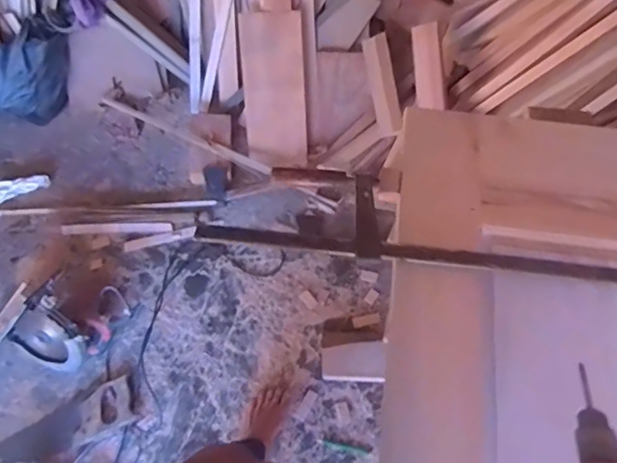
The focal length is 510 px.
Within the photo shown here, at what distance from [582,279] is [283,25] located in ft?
3.749

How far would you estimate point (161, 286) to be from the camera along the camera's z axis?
1459mm

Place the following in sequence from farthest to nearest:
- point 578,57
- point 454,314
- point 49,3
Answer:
1. point 49,3
2. point 578,57
3. point 454,314

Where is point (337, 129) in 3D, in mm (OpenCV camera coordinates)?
(93, -322, 1598)

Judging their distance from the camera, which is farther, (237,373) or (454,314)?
(237,373)

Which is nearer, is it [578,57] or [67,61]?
[578,57]

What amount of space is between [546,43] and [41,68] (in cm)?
143.1

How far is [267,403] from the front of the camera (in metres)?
1.336

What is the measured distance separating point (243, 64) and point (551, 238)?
45.44 inches

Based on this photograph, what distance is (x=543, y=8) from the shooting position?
130.7cm

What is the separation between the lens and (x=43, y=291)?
1.170 meters

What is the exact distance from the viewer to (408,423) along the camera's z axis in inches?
25.45

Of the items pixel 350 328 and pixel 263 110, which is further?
pixel 263 110

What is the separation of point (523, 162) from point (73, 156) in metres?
1.432

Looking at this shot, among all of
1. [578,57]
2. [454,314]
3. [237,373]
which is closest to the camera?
[454,314]

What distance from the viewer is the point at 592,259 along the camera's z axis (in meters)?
0.721

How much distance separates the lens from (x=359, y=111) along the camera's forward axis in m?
1.578

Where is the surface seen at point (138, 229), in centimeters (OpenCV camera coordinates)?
(-50.3, -0.8, 152.2)

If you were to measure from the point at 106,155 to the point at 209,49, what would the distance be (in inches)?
18.64

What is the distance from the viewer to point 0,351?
1.336 m

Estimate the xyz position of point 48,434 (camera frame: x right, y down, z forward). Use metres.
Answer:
(-0.650, 0.506, 1.303)

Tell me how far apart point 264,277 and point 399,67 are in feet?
2.713

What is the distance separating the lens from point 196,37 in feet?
5.154
